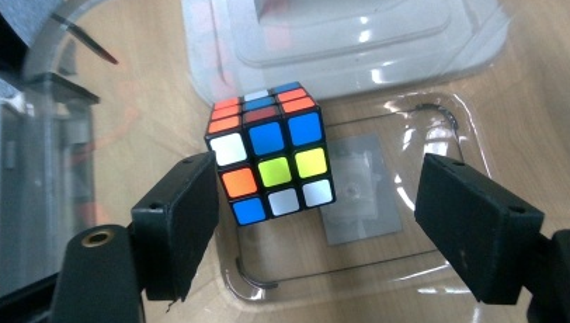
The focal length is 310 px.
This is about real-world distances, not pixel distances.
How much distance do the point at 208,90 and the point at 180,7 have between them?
0.081m

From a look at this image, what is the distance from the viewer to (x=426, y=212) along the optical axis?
10.0cm

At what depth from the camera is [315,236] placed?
0.209m

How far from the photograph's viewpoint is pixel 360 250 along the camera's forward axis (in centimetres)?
20.6

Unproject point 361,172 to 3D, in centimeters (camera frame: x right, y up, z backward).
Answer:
(5.4, -0.7, -21.6)

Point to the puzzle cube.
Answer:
(271, 155)

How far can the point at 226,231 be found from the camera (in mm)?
213

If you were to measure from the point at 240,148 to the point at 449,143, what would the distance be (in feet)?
0.516

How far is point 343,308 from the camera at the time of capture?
19.9 cm

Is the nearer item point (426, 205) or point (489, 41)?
point (426, 205)

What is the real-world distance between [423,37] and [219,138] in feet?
0.616

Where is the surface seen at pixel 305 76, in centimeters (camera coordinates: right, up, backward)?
(1.6, 6.5, -23.3)

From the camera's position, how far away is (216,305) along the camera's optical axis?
203mm

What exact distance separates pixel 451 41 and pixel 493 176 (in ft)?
0.351

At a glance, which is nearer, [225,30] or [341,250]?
[341,250]

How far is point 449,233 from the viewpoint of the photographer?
0.282 feet

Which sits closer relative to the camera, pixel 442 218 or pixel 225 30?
pixel 442 218

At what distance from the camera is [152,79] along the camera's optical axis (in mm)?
239
